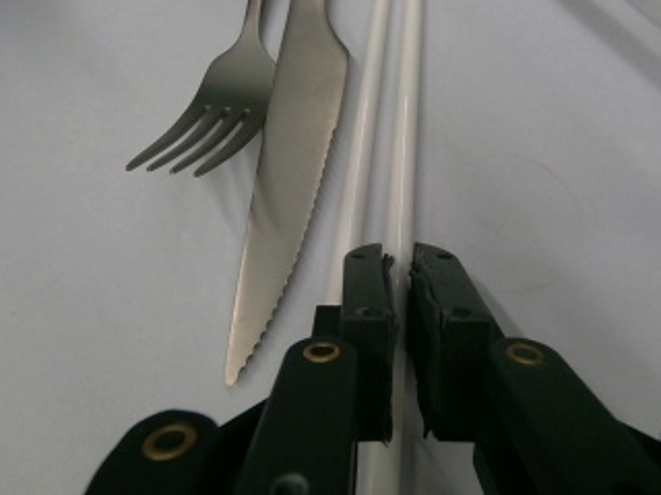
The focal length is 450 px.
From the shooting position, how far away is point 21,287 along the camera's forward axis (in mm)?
121

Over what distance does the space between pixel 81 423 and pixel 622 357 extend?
12.9cm

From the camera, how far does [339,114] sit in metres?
0.128

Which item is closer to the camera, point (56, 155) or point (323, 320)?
point (323, 320)

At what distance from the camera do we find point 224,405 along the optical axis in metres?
0.107

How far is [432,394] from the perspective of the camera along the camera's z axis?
7.4cm

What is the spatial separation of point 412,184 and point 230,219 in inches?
1.96

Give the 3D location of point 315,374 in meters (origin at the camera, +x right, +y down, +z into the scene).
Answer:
(-0.002, 0.018, 0.063)

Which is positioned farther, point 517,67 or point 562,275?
point 517,67

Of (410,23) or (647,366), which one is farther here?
(410,23)

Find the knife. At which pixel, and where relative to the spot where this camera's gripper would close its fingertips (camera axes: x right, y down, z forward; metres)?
(290, 163), offset (-0.025, -0.031, 0.011)

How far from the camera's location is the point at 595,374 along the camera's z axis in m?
0.101

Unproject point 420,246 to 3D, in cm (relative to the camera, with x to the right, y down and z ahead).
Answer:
(2.1, 0.0, 10.2)

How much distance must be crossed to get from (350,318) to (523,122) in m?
0.086

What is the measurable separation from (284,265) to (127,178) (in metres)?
0.053

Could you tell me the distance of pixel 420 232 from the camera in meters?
0.115

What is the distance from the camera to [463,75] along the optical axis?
0.130 metres

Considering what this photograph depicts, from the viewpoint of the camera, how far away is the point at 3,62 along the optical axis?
14.6cm
